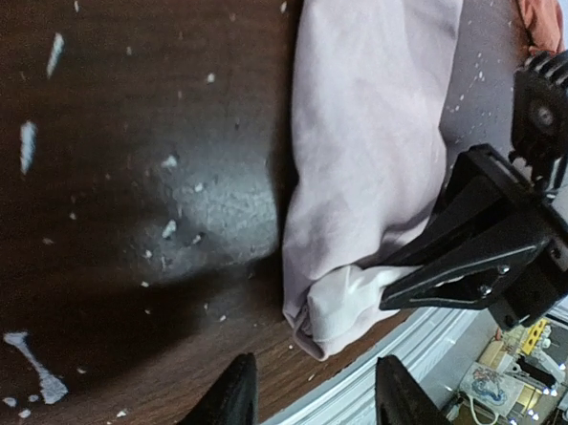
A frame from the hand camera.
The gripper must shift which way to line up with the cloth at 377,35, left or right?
right
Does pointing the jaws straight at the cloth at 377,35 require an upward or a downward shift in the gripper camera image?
up
